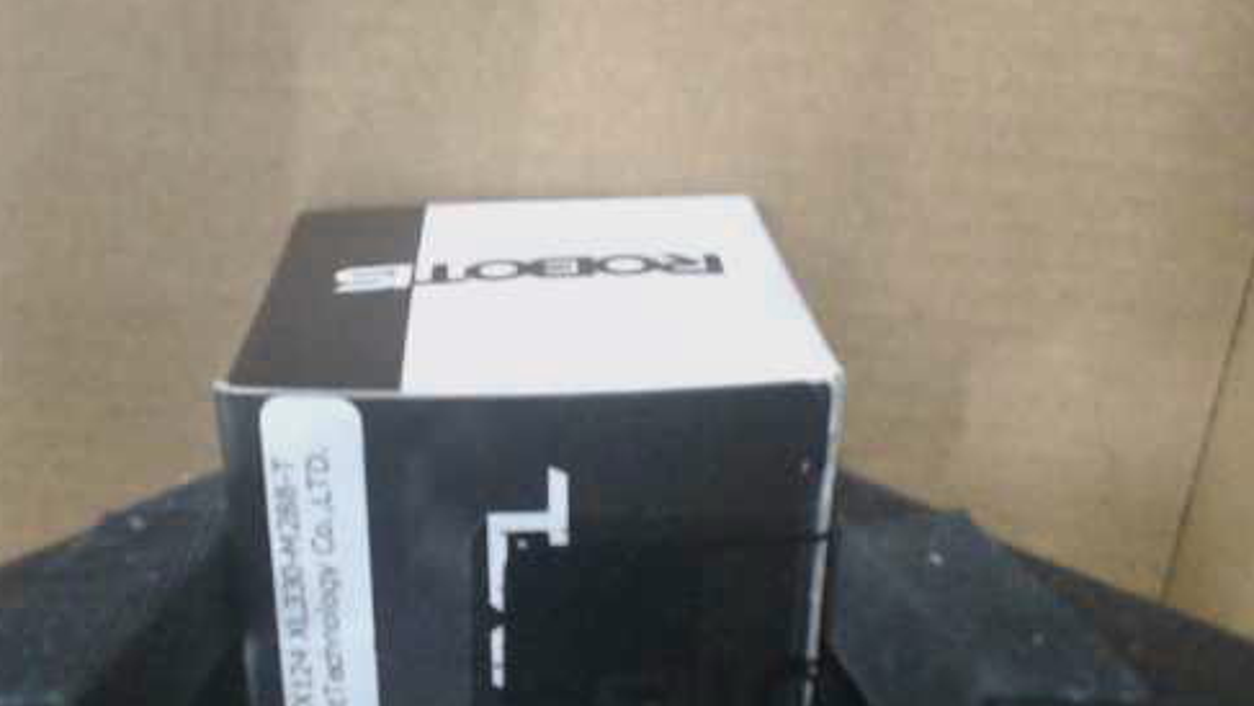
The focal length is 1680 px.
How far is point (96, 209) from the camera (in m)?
0.173
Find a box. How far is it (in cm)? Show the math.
Pixel: (531, 431)
Opposite edges: (243, 587), (820, 587)
Apparent size = 820 - 243 = 577 px
Real size ≈ 4.4 cm
Distance = focal length · real size / apparent size = 1680 · 4.4 / 577 = 12.8 cm
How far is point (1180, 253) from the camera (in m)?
0.171
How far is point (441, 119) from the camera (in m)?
0.168
